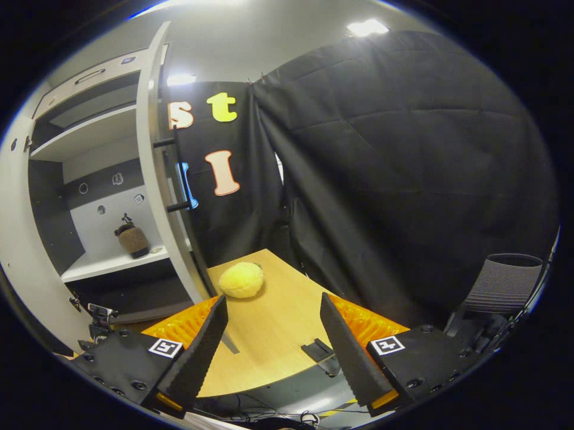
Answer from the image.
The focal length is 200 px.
**distance from camera to the surface at [237, 245]?**
119.5cm

**distance from camera to the surface at [162, 247]?**
44.2cm

**distance from camera to the surface at [359, 203]?**
82.6cm

